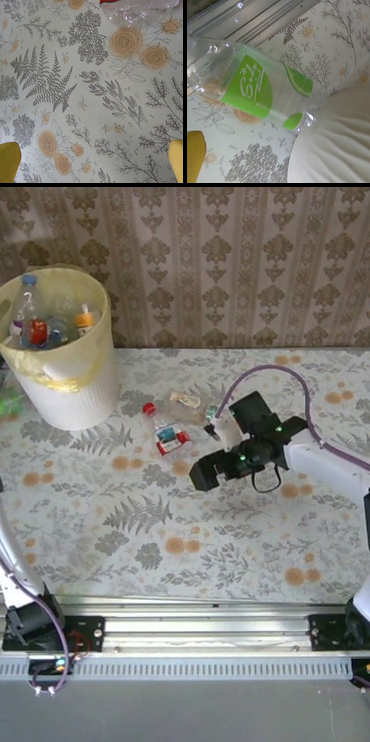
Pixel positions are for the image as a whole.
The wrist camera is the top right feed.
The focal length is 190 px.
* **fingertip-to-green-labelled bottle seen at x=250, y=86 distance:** 7.3 centimetres
